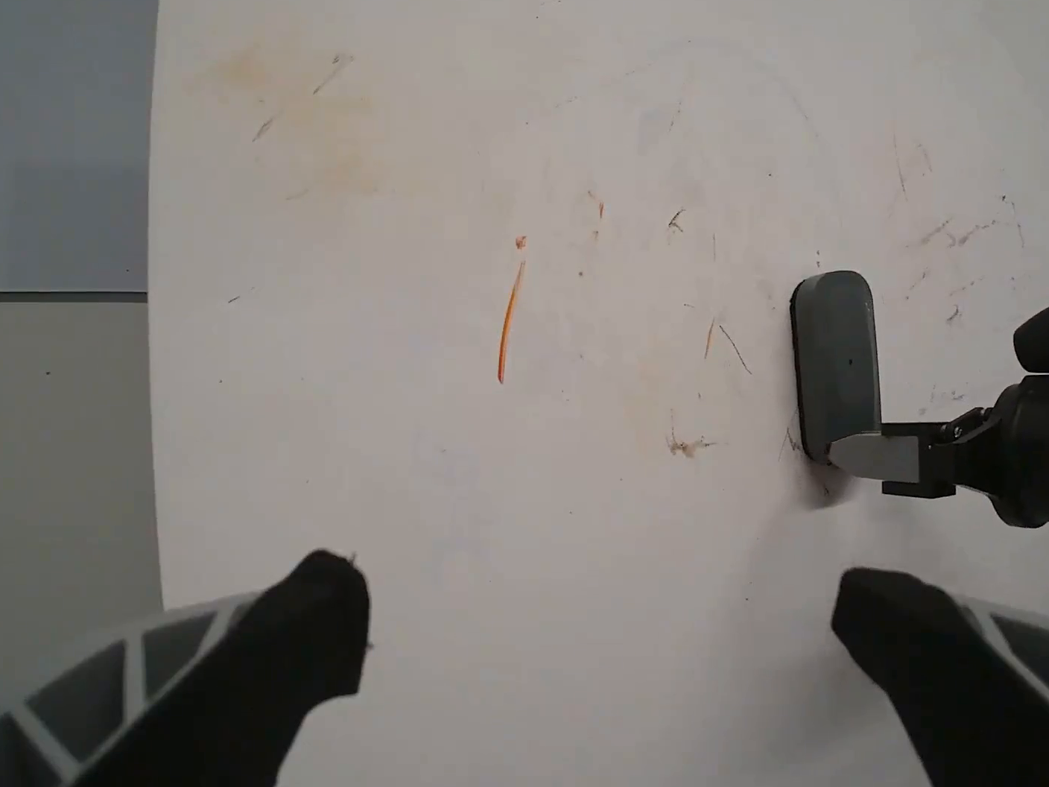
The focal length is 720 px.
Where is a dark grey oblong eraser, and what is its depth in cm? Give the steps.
Position in the image: (832, 309)
Opposite edges: (829, 272), (841, 438)
Size in pixels = √((841 − 829)² + (438 − 272)²) = 166 px
Actual size ≈ 10.5 cm
Distance from the camera = focal length × actual size / size in pixels = 720 × 10.5 / 166 = 45.5 cm
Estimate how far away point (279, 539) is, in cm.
30.7
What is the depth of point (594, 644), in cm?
39.3
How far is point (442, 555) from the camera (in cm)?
34.7
